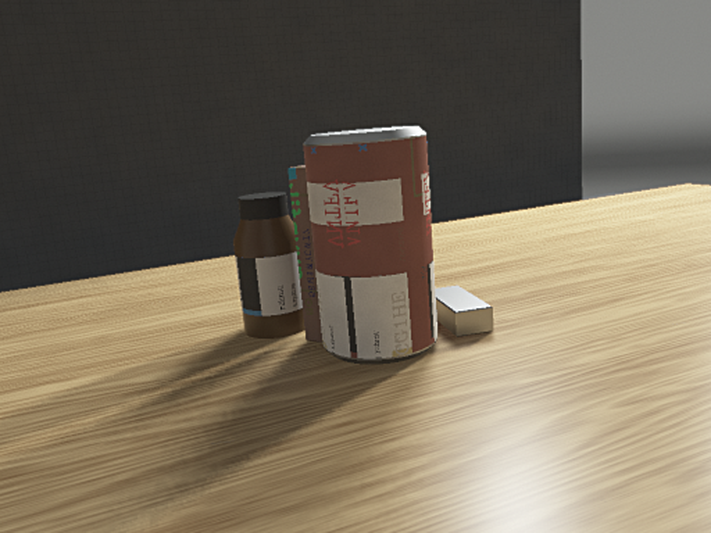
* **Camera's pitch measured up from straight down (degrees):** 77
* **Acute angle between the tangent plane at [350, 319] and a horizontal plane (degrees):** 90
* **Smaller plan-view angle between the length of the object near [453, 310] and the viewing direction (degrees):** 12
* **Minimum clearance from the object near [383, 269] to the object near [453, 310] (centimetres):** 1.1
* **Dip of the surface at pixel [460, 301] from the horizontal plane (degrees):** 0
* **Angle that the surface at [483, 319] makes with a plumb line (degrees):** 0
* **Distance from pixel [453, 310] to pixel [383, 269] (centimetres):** 6.8
